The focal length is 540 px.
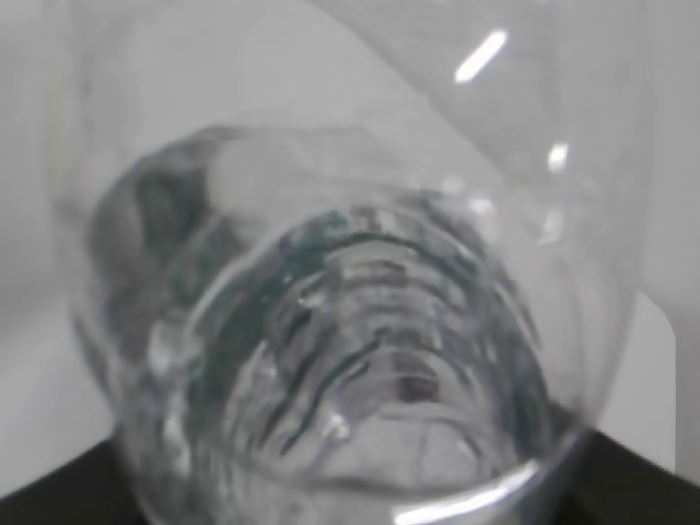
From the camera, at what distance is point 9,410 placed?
0.225 m

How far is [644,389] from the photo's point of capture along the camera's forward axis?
46.5 cm

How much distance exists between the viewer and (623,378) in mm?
459

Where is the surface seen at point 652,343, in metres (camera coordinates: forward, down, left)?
(0.508, 0.095, -0.282)

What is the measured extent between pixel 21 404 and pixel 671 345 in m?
0.539

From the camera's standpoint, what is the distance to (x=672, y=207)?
1.504ft

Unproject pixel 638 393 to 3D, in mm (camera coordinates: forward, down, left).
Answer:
(459, 128, -242)

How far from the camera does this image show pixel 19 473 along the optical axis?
0.217m

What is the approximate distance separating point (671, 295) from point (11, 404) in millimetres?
527

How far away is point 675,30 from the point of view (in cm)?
38.2

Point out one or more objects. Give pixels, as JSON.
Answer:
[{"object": "clear ribbed bottle", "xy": [350, 328]}]

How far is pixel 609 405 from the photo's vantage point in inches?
16.88

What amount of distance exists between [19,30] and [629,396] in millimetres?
518

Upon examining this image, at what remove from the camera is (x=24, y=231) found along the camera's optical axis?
27.0cm

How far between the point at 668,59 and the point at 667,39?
1.4 cm
